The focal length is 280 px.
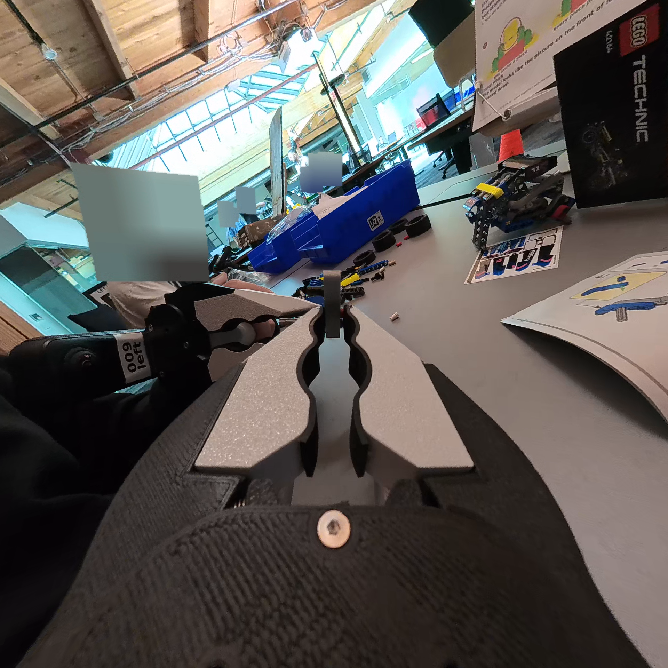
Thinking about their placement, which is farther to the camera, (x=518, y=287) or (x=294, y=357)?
(x=518, y=287)

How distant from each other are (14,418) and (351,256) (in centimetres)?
56.9

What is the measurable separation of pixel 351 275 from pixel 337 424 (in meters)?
0.335

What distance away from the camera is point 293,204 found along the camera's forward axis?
389.9 centimetres

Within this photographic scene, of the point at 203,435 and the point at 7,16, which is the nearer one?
the point at 203,435

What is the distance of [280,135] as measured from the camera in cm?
122.4

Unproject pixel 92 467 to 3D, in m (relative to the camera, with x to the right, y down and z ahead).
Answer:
(-0.252, 0.139, 0.292)

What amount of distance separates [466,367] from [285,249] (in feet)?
2.614

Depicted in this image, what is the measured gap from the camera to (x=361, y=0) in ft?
15.999

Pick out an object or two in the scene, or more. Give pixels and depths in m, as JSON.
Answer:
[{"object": "grey beam", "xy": [332, 307], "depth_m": 0.135}]

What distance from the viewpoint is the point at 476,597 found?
42 millimetres

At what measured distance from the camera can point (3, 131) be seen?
3.373 m

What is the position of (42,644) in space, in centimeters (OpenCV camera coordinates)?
(-4.2, 4.5, 4.1)

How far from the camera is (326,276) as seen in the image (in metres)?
0.127

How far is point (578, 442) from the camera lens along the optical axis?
5.31 inches

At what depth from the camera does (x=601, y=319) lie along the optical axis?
0.155 meters

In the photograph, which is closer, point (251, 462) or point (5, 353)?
point (251, 462)

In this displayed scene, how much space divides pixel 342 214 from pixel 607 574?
61.4 cm
